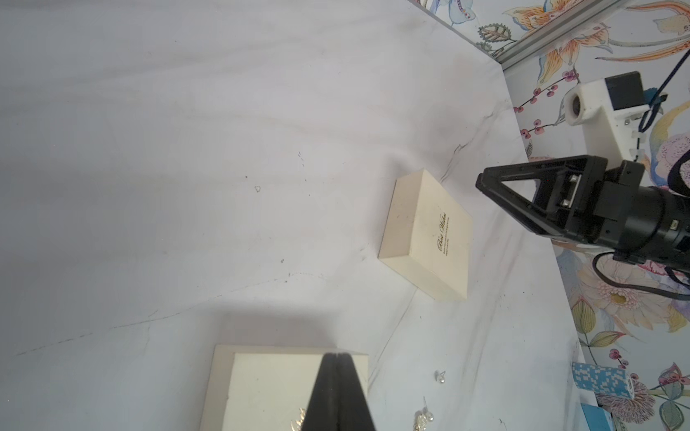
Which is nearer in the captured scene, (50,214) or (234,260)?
(50,214)

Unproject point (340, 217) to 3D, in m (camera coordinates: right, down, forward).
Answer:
(-0.005, 0.001, 0.240)

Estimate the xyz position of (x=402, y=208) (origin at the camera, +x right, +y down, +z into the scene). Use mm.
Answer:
(55, -6, 267)

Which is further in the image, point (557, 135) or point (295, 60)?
point (557, 135)

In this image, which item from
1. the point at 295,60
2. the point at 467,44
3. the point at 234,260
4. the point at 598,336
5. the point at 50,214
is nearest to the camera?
the point at 50,214

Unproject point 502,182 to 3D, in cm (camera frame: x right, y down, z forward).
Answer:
(14.7, -2.9, 26.3)

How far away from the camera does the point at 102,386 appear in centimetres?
12.7

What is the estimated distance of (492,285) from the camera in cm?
38.1

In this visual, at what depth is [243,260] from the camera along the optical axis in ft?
0.592

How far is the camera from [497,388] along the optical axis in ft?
1.093

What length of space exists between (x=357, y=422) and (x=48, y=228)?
0.162m

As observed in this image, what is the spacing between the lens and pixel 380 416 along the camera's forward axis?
22.1cm

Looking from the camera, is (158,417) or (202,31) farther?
(202,31)

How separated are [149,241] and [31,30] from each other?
11.8 centimetres

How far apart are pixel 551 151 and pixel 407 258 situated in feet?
1.935

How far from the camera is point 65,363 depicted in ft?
0.399

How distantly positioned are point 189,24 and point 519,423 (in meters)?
0.514

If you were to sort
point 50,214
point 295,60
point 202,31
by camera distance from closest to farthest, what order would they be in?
1. point 50,214
2. point 202,31
3. point 295,60

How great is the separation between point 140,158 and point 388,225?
7.90 inches

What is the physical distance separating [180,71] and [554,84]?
740 millimetres

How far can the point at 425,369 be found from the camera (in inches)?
10.42

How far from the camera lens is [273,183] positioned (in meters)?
0.207

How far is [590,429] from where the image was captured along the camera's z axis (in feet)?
1.566
